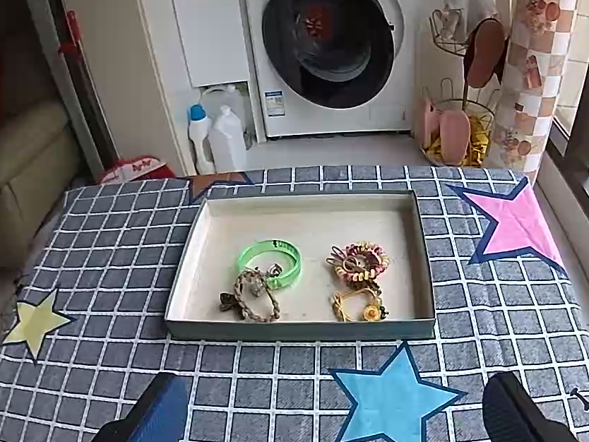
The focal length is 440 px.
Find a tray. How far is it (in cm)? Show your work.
Pixel: (315, 223)
Opposite edges: (177, 268), (428, 264)
Size in pixels = sqrt((428 - 177)**2 + (268 - 264)**2) = 251 px
Real size ~ 30.6 cm
Depth = focal length * real size / size in pixels = 440 * 30.6 / 251 = 53.6 cm
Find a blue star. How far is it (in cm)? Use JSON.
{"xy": [393, 401], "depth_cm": 40.9}
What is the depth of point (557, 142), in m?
1.344
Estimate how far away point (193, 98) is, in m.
1.544
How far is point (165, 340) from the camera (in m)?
0.467
